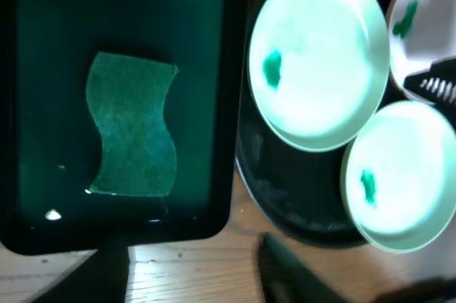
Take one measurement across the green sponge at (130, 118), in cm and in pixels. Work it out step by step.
Actual span ≈ 11.1 cm
Opposite edges: (129, 195), (132, 56)
Span in the image = √((132 − 129)² + (195 − 56)²) = 139 px
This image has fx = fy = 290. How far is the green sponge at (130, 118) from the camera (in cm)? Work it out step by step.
Depth = focal length × actual span ÷ span in the image = 290 × 11.1 ÷ 139 = 23.2 cm
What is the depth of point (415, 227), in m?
0.37
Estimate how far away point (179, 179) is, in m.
0.28
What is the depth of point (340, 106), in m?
0.33
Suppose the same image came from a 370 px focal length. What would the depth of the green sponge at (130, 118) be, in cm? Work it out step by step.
Depth = focal length × actual span ÷ span in the image = 370 × 11.1 ÷ 139 = 29.5 cm
